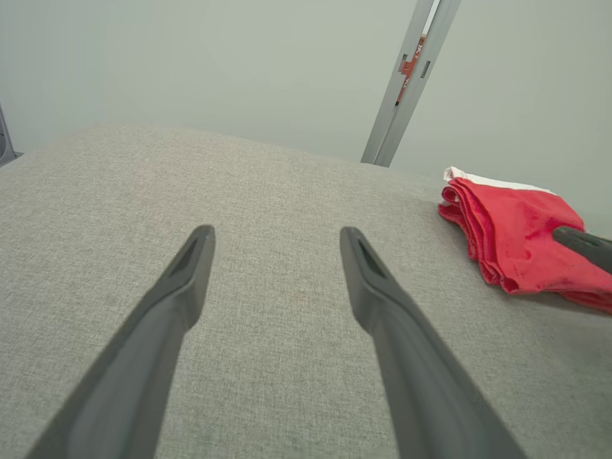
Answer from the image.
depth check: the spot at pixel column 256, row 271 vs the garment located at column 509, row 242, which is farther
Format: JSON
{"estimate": "garment located at column 509, row 242"}
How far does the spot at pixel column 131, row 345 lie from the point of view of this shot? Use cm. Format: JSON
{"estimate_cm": 6.1}
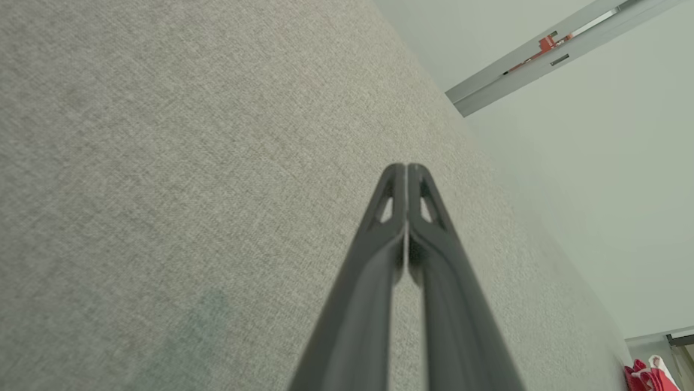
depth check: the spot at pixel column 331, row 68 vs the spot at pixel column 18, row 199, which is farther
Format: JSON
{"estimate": "spot at pixel column 331, row 68"}
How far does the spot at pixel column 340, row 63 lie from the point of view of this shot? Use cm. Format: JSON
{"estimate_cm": 27.5}
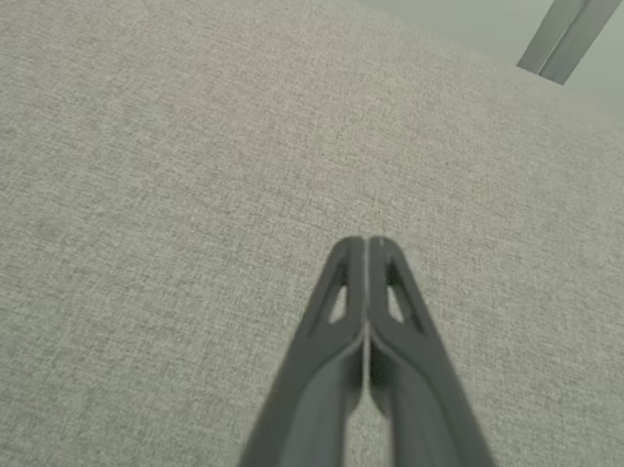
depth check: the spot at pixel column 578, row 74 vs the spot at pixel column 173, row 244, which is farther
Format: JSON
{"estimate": "spot at pixel column 578, row 74"}
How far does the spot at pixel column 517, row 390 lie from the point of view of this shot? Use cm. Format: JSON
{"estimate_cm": 19.7}
